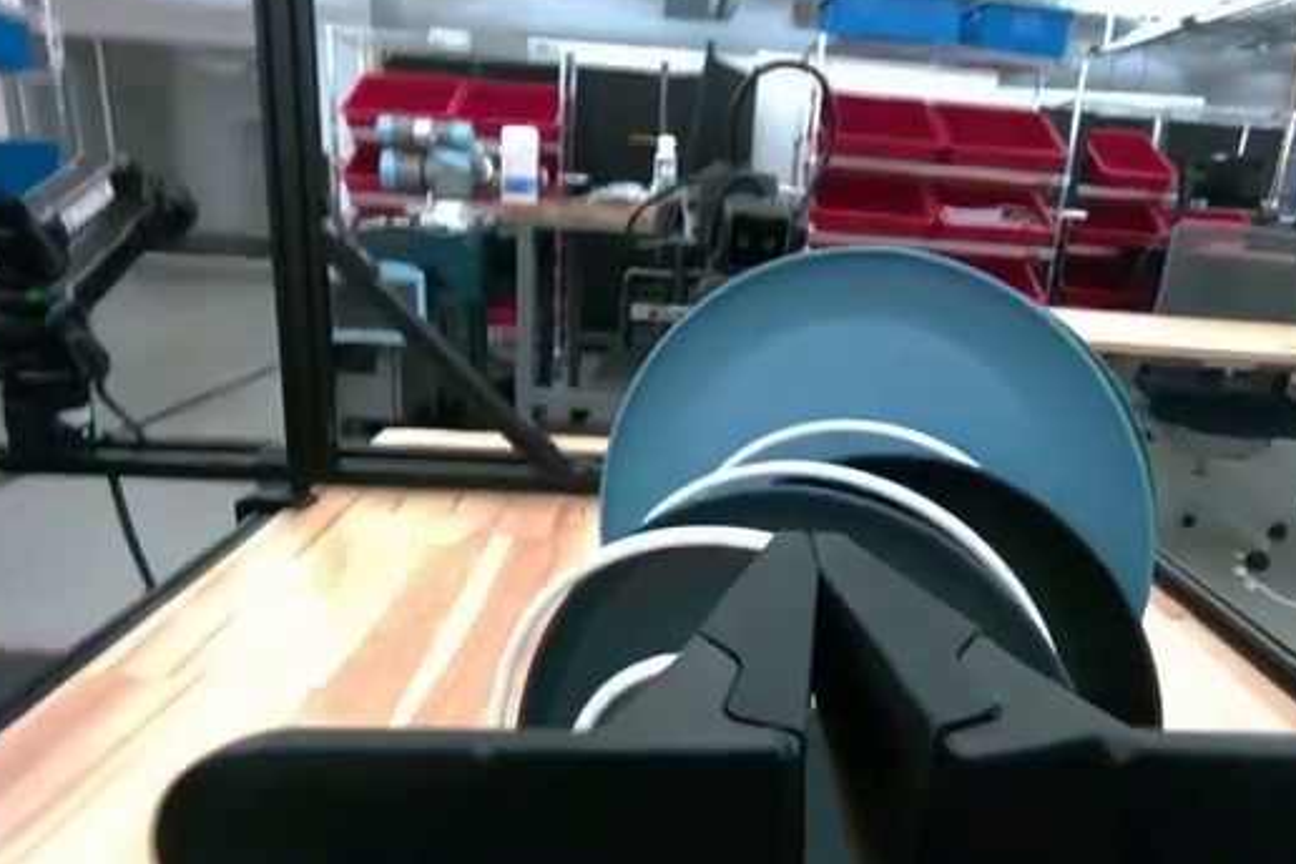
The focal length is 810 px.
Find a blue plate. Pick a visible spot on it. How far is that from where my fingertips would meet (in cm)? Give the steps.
Where the fingertips would meet: pixel (813, 558), depth ~ 10.9 cm
Blue plate: pixel (870, 332), depth ~ 39.1 cm
Forward = object depth - fingertip depth = 39.1 - 10.9 = 28.2 cm
Right of the fingertips ~ 5.5 cm
Down from the fingertips ~ -6.1 cm
Total distance = sqrt(forward**2 + right**2 + down**2) = sqrt(28.2**2 + 5.5**2 + (-6.1)**2) = 29.4 cm
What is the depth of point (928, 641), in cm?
7.2
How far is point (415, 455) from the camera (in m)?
0.784
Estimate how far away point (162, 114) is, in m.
4.425
